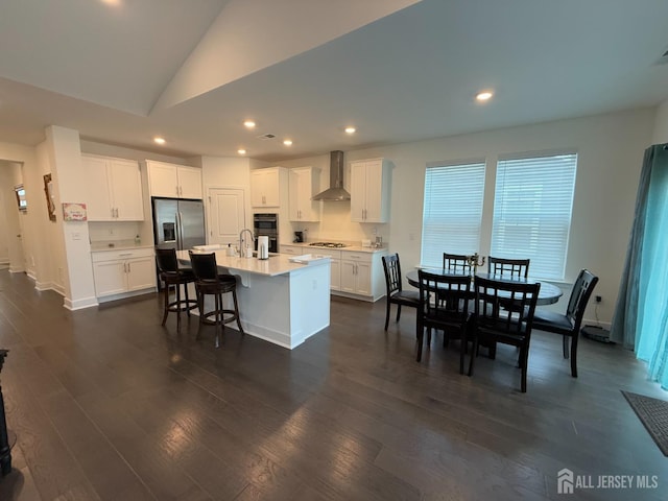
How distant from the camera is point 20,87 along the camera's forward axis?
9.08ft

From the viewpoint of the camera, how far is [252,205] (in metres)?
6.11

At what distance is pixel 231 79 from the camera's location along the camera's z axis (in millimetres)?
2631

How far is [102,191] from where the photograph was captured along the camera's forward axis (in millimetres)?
4703

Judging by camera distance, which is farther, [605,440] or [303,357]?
[303,357]

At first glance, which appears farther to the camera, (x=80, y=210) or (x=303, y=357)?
(x=80, y=210)

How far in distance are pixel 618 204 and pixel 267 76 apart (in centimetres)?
442

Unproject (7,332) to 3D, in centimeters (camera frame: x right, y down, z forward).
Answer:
(-407, 102, 337)

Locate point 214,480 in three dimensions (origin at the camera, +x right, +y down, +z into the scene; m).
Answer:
(-0.67, 1.29, 1.52)

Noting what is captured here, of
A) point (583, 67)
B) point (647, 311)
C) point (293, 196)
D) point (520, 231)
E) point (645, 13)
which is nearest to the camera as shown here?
point (645, 13)

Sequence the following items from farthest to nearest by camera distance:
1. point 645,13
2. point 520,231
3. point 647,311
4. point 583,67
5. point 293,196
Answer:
point 293,196, point 520,231, point 647,311, point 583,67, point 645,13

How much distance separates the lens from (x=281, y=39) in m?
2.26

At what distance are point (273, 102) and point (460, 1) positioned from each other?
2066mm

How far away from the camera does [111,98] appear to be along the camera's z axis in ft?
10.6

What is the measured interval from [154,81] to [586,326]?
6.25 meters

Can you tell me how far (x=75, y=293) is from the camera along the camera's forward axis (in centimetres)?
429

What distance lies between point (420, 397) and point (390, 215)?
339 centimetres

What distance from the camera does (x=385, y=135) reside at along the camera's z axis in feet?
14.3

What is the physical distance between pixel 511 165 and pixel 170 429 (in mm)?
4979

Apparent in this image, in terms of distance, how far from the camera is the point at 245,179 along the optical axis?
6035 mm

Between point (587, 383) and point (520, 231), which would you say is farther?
point (520, 231)

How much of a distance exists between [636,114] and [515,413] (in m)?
3.83

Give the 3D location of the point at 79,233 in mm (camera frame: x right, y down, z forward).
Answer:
(-4058, -275, 4320)
